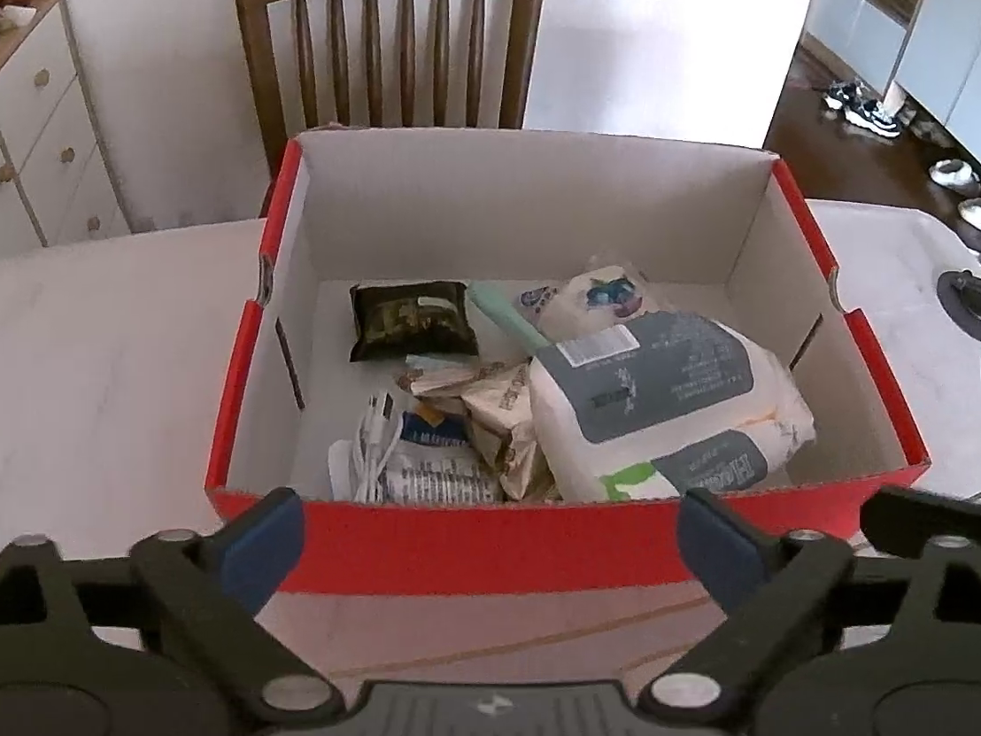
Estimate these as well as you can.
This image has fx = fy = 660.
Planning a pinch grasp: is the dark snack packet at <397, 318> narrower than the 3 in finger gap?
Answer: Yep
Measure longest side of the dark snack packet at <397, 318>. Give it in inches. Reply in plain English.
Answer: Maybe 2.4 in.
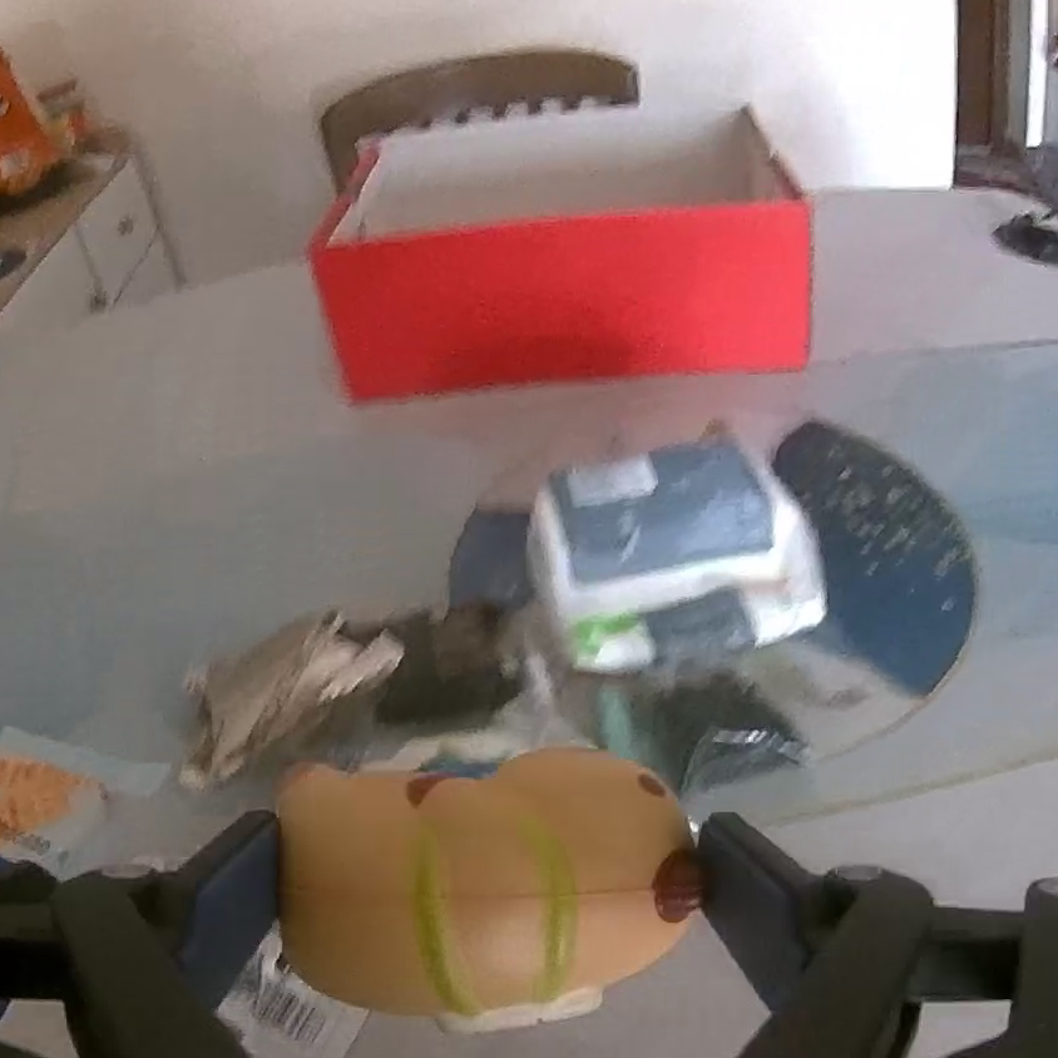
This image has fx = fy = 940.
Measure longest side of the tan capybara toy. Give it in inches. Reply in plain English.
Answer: Maybe 2.4 in.
